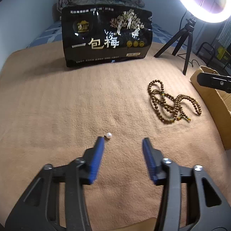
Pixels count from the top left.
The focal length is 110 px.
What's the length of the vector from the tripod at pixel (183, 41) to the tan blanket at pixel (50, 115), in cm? about 46.7 cm
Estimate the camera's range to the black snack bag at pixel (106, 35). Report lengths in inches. about 7.9 in
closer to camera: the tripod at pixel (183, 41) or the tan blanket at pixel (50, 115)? the tan blanket
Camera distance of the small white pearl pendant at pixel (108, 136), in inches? about 6.4 in
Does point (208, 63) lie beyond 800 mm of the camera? yes
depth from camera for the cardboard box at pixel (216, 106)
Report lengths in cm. about 19.7 cm
